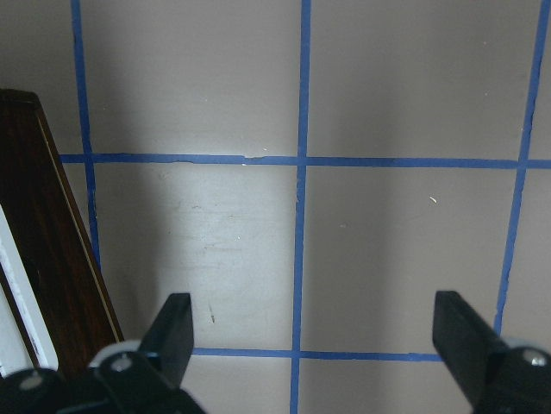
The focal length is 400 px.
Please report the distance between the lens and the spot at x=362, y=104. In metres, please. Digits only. 0.425
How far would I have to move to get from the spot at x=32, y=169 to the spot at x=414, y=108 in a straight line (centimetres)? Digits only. 39.4
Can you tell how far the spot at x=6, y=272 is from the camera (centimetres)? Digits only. 30.4
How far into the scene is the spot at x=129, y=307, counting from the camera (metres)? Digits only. 0.490
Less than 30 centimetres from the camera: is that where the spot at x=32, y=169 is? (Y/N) N
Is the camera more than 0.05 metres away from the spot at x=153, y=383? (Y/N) Y
